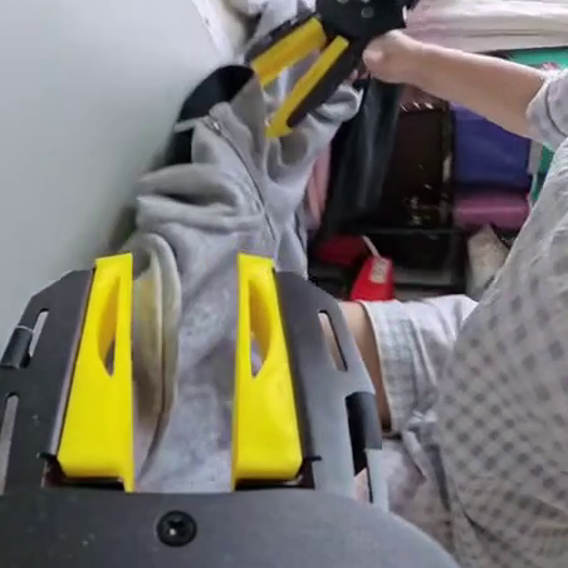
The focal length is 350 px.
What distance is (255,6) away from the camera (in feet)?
1.264

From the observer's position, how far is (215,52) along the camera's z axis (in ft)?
1.073

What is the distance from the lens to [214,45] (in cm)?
32.3

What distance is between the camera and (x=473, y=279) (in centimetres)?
128.2

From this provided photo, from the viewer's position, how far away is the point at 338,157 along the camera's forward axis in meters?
0.631
